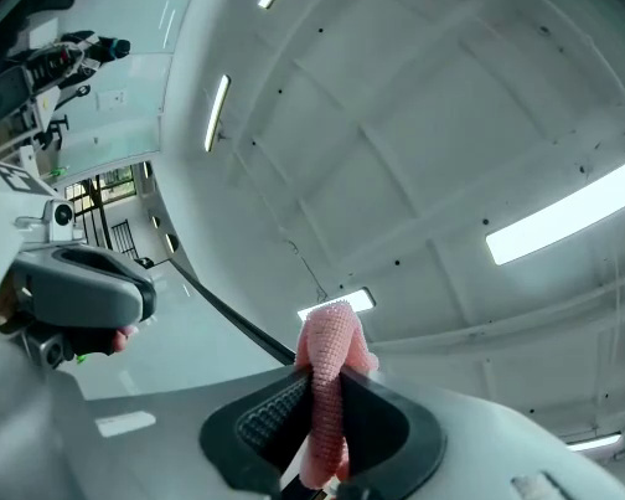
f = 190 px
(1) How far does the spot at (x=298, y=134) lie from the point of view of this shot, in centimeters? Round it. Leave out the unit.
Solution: 266
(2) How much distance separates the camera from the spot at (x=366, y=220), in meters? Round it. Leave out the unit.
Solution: 2.35
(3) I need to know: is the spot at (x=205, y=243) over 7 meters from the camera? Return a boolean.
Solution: False
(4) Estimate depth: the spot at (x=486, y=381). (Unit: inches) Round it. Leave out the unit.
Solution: 53
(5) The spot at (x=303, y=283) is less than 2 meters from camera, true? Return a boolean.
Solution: False
